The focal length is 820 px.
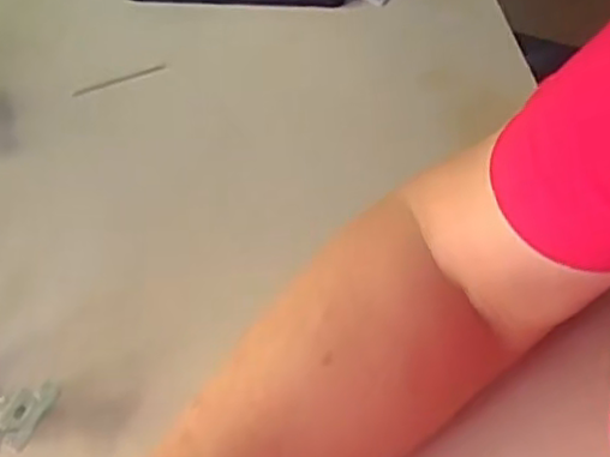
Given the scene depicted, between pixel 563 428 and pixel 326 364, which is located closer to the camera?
pixel 326 364

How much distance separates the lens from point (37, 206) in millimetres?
494

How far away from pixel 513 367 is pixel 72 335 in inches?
9.01

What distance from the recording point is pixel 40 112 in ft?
1.78

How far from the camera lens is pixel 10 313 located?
1.478 ft

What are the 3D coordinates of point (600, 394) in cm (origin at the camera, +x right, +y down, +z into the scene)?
(15.1, 8.4, 41.7)

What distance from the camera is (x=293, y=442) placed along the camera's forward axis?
1.169 ft

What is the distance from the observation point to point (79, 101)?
553mm

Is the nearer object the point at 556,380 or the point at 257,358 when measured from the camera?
the point at 257,358

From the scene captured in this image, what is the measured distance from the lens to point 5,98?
0.54 m

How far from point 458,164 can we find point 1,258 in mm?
254

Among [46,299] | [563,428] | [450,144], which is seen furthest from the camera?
[450,144]

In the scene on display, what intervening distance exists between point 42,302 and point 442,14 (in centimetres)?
34.9

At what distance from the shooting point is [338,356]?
366mm

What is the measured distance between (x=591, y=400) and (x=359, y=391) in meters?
0.13

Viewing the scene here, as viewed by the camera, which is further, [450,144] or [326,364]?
[450,144]

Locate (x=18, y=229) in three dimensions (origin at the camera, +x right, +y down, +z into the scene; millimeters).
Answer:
(-160, -1, 480)

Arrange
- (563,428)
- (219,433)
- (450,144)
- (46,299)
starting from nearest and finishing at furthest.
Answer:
(219,433) < (563,428) < (46,299) < (450,144)

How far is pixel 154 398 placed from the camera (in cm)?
42.4

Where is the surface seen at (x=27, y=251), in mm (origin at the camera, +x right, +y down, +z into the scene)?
(-152, 11, 472)

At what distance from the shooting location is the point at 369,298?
371mm

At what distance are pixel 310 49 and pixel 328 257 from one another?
24.2cm

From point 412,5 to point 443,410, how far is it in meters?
0.34
